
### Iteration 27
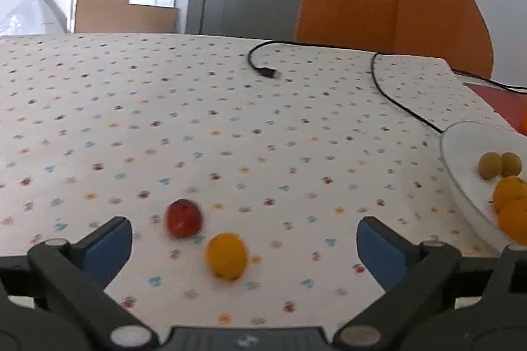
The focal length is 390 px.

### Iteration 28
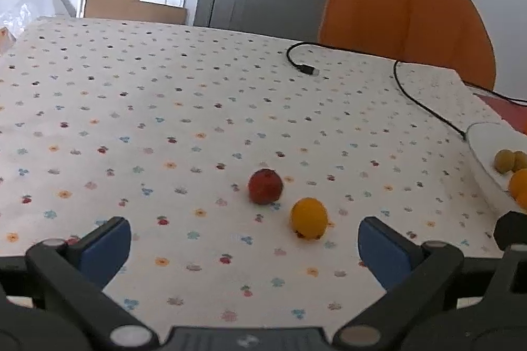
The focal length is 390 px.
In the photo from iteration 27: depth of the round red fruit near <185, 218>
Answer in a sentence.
The depth is 23.4 cm.
